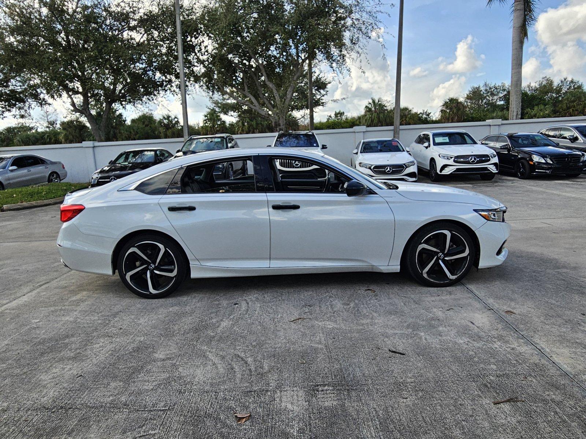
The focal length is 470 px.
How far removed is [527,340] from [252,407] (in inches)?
89.0

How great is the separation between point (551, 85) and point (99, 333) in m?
41.7

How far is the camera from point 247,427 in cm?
275

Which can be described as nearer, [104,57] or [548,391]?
[548,391]

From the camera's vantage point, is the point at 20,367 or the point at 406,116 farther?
the point at 406,116

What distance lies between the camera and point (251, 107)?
27797 mm

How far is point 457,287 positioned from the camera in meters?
5.03

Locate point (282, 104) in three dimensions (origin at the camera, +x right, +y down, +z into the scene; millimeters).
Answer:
(-608, -6499, 26391)

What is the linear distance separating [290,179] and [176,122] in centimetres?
2470

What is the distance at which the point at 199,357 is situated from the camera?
3.61 m

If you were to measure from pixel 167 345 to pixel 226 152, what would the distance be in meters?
2.17

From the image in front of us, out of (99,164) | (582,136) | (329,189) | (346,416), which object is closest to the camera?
(346,416)

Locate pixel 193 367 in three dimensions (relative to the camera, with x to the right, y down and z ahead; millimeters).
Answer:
(-730, 1091, 3445)

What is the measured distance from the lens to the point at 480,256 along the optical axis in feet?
16.5

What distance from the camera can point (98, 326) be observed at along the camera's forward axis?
4289 millimetres

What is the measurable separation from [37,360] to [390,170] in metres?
11.8

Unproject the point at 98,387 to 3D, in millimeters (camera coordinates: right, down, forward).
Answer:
(-1338, 1156, 3230)

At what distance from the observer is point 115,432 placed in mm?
2721

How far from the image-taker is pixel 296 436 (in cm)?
266

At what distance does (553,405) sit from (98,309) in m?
4.02

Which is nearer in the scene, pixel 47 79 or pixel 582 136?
pixel 582 136

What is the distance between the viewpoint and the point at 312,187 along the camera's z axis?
5016 mm

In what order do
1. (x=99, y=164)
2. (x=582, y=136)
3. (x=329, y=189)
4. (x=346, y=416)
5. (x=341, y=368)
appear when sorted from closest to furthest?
(x=346, y=416), (x=341, y=368), (x=329, y=189), (x=582, y=136), (x=99, y=164)
